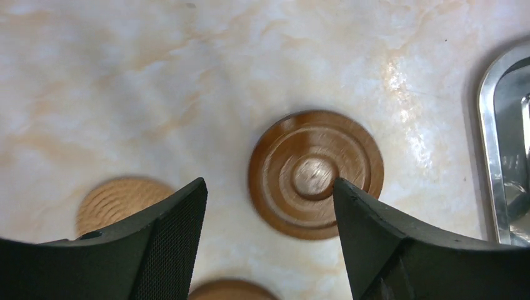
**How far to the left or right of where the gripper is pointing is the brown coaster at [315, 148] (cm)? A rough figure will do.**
4 cm to the right

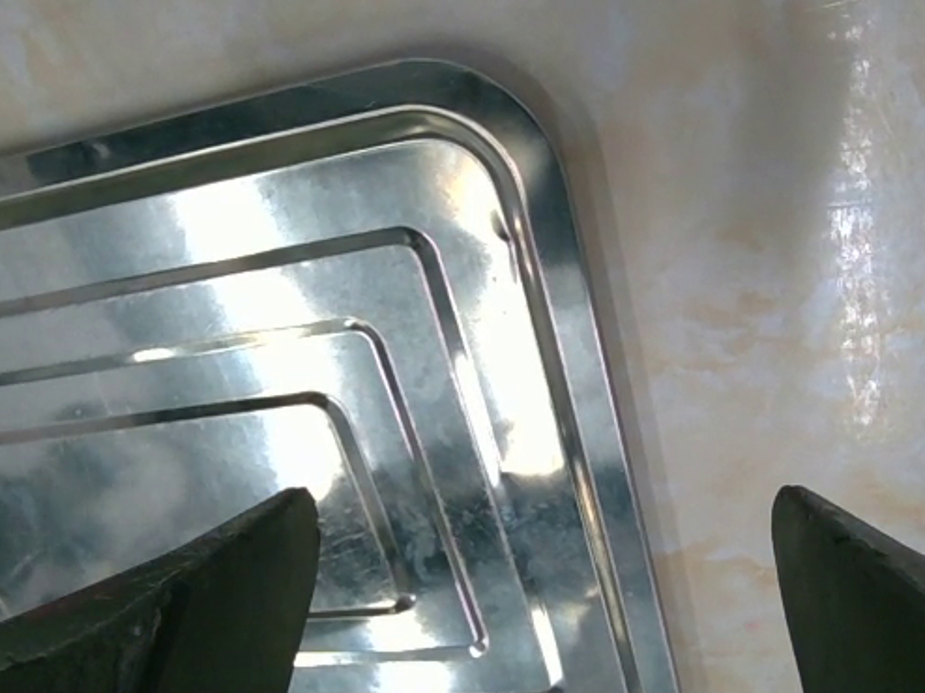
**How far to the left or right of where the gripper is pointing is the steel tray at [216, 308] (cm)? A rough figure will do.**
10 cm to the left

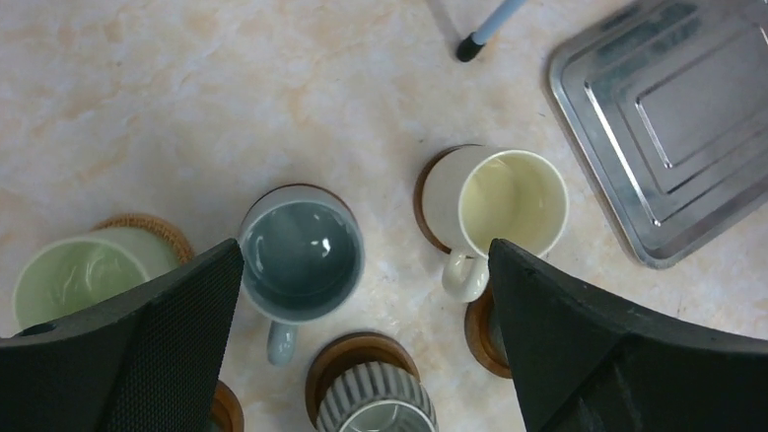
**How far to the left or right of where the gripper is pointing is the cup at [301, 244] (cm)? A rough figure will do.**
6 cm to the left

